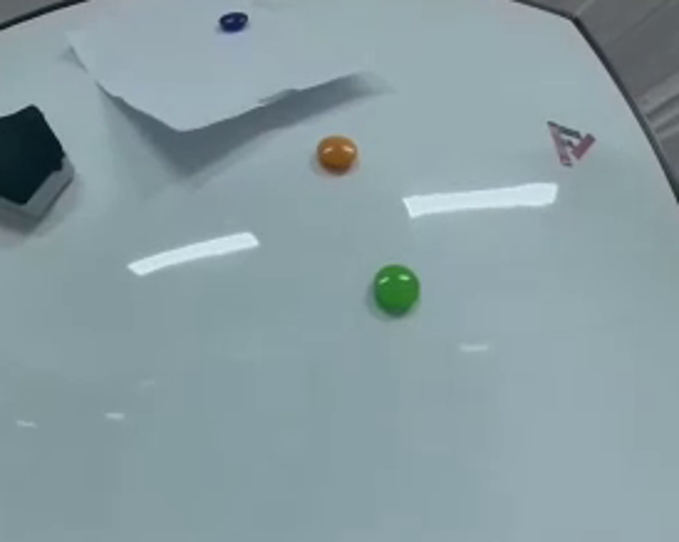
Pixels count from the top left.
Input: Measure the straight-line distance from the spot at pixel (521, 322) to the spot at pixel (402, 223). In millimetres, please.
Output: Roughly 108 millimetres.
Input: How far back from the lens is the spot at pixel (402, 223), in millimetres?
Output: Roughly 281 millimetres.
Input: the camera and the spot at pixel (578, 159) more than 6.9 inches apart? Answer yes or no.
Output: Yes.
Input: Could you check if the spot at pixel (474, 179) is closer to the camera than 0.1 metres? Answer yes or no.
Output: No.
